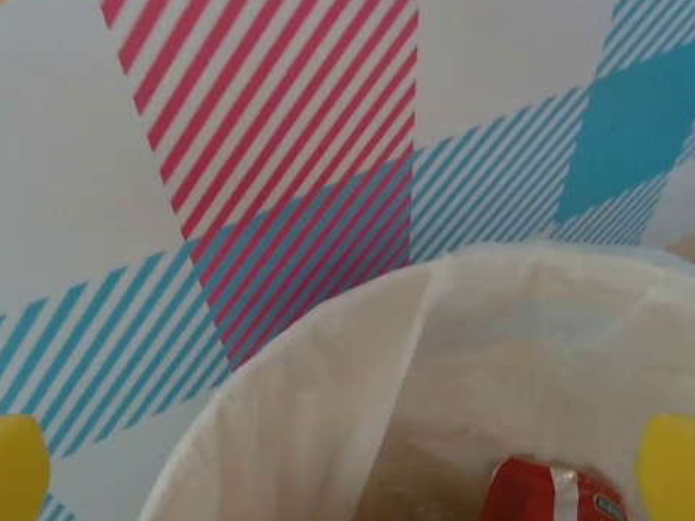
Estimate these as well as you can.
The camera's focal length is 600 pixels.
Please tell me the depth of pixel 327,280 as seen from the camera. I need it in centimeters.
About 24.2 cm

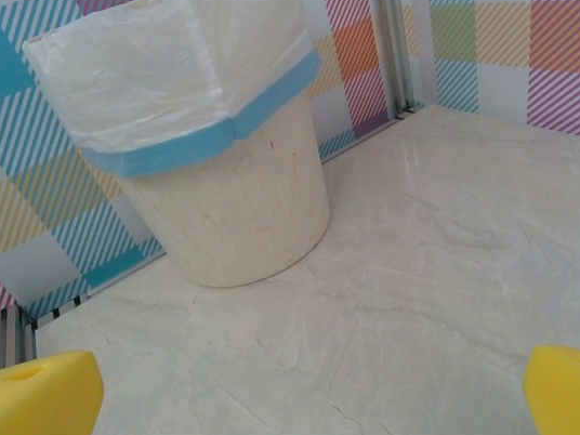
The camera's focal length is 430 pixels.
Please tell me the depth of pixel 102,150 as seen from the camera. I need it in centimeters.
About 36.8 cm

